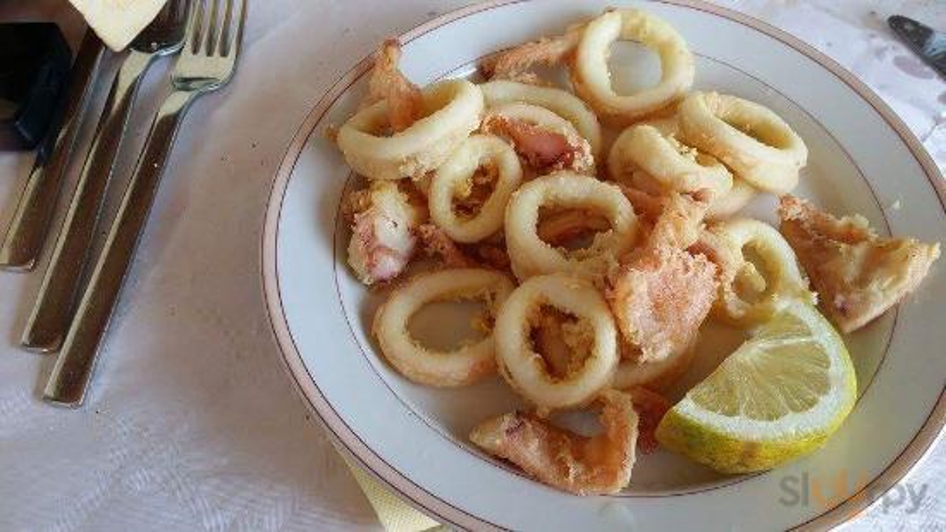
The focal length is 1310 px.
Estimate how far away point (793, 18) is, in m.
0.611
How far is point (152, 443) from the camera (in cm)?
47.4
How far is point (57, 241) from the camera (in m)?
0.512
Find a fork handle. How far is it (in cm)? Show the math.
Position in the image: (116, 260)
Endpoints: (61, 402), (181, 92)
Size in pixels = √((181 − 61)² + (402 − 92)²) = 332 px
Actual size ≈ 12.6 cm
Distance from the camera = focal length × actual size / size in pixels = 1310 × 12.6 / 332 = 49.7 cm
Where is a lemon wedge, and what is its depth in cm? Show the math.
Position in the image: (767, 396)
Endpoints: (681, 453), (843, 345)
Size in pixels = √((843 − 681)² + (453 − 345)²) = 195 px
Actual size ≈ 6.4 cm
Distance from the camera = focal length × actual size / size in pixels = 1310 × 6.4 / 195 = 43.0 cm
